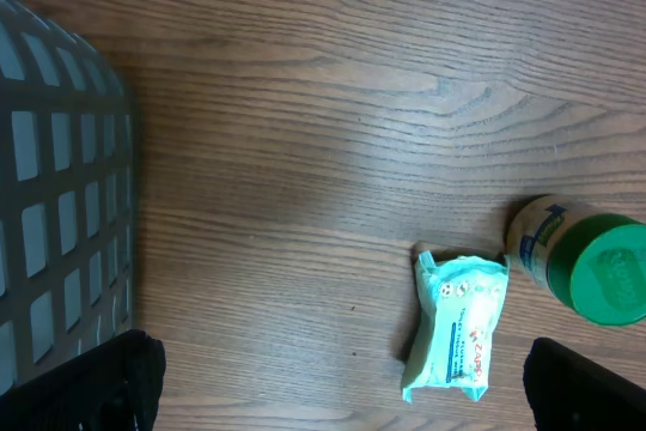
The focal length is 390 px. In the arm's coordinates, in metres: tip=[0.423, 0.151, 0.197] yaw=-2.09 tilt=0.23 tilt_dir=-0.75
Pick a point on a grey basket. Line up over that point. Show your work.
Grey basket: at (28, 190)
Spot straight below the gripper: (323, 199)
Gap right in the picture ≈ -0.106 m
Gap up in the picture ≈ 0.032 m
Picture right, in the arm's axes = (cos(yaw), sin(yaw)) = (cos(-2.09), sin(-2.09)) = (-0.496, -0.868)
Picture up, in the arm's axes = (-sin(yaw), cos(yaw)) = (0.868, -0.496)
Move = gap right × picture right + gap up × picture up = -0.106 × (-0.496, -0.868) + 0.032 × (0.868, -0.496) = (0.080, 0.076) m
New position = tip + move = (0.423, 0.151) + (0.080, 0.076) = (0.503, 0.227) m
Length of the move = √(0.080² + 0.076²) = 0.110 m
Already lined up (within 0.02 m)? 0.110 ≥ 0.02, so no
